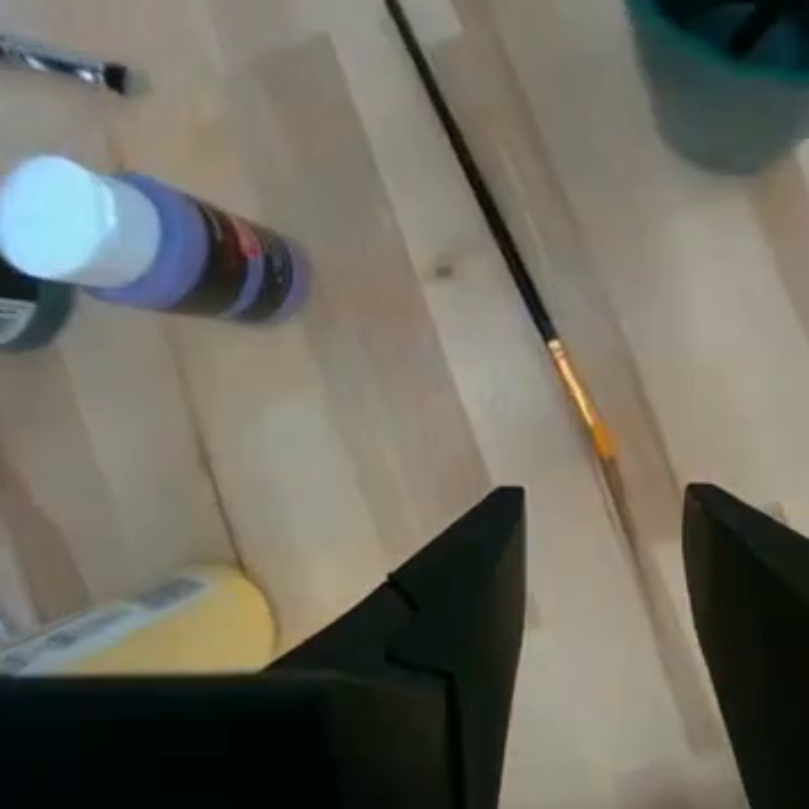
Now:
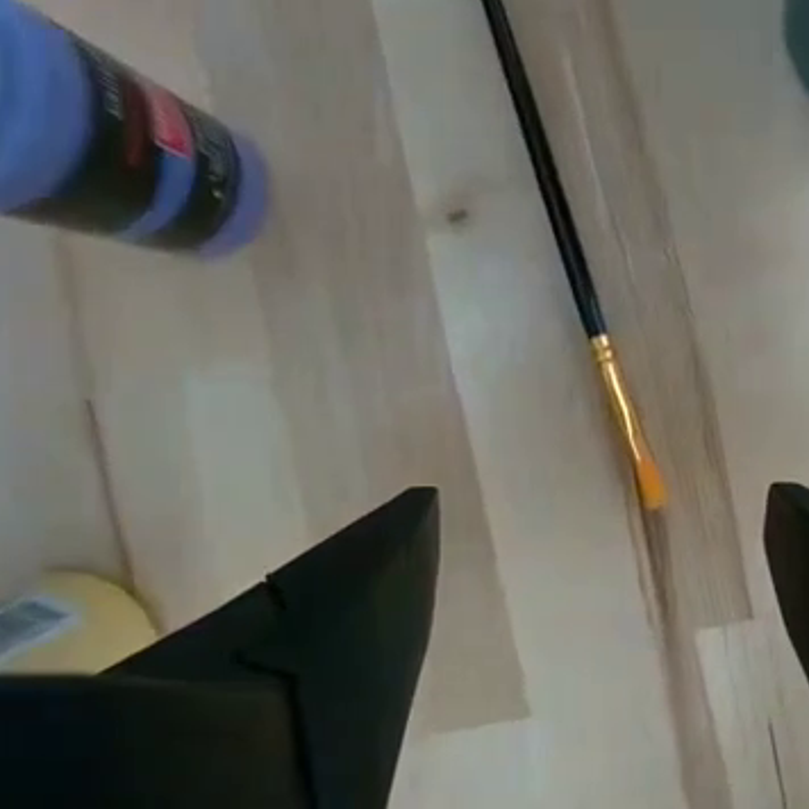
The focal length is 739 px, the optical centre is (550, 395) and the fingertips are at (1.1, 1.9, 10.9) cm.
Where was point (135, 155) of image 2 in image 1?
[233, 263]
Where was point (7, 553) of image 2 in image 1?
[151, 555]
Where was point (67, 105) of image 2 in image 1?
[195, 239]
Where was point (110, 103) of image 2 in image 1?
[216, 233]
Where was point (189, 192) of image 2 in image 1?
[262, 281]
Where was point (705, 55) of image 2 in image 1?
[600, 135]
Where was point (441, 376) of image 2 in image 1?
[447, 386]
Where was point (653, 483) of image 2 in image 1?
[604, 439]
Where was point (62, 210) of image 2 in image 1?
[193, 302]
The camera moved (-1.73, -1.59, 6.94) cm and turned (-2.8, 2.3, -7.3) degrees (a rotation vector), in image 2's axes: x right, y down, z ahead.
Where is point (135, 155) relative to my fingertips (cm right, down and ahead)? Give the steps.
Same point in image 1: (233, 263)
Lens distortion: small
Without the rotation = (233, 263) rotated by (2.8, -2.3, 7.3) degrees = (216, 180)
Disparity in x = 216 - 135 = 81 px
Pixels from centre = 216 - 550 = -334 px
Depth = (focal length * move right - pixels from centre * move ahead) / disparity = (739 * (-1.73) - (-334) * 6.94) / 81 = (-1278.47 - (-2317.96)) / 81 = 1039.49 / 81 = 12.8 cm
Right of the camera = (x - centre x) * depth / focal length = (135 - 550) * 12.8 / 739 = -7.2 cm
Down from the camera = (y - centre y) * depth / focal length = (155 - 395) * 12.8 / 739 = -4.2 cm
From the fingertips = (right, down, depth) - fingertips = (-7.2, -4.2, 12.8) - (1.1, 1.9, 10.9) = (-8.3, -6.1, 1.9) cm
If I closed now, would that point be between the fingertips? no
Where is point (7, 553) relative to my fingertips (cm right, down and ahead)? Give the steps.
Same point in image 1: (151, 555)
Lens distortion: small
Without the rotation = (151, 555) rotated by (2.8, -2.3, 7.3) degrees = (100, 466)
Disparity in x = 100 - 7 = 93 px
Pixels from centre = 100 - 550 = -450 px
Depth = (focal length * move right - pixels from centre * move ahead) / disparity = (739 * (-1.73) - (-450) * 6.94) / 93 = (-1278.47 - (-3123)) / 93 = 1844.53 / 93 = 19.8 cm
Right of the camera ~ -14.8 cm
Down from the camera ~ 4.3 cm
From the fingertips = (right, down, depth) - fingertips = (-14.8, 4.3, 19.8) - (1.1, 1.9, 10.9) = (-15.9, 2.4, 8.9) cm
If I closed now, would that point be between the fingertips? no
